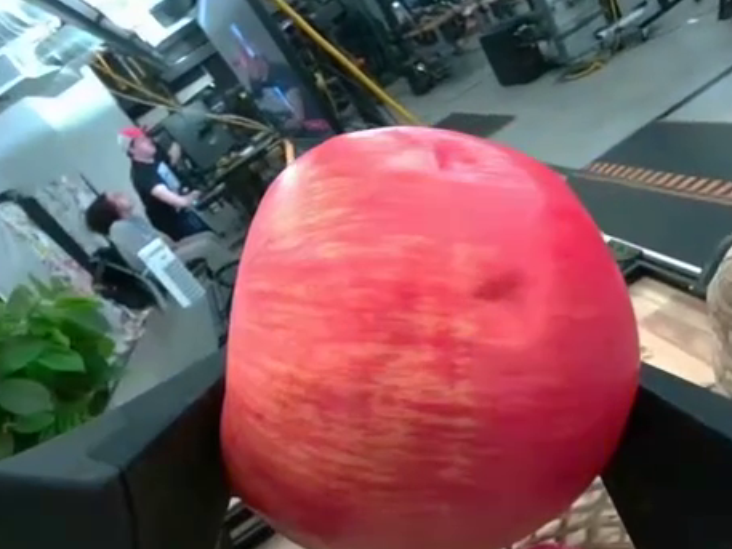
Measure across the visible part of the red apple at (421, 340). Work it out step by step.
Real span ≈ 6.2 cm
Endpoints: (228, 340), (638, 340)
Apparent span = 638 - 228 = 410 px
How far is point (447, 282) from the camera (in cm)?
6.9
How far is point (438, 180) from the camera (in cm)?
7.6
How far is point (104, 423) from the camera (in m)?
0.069
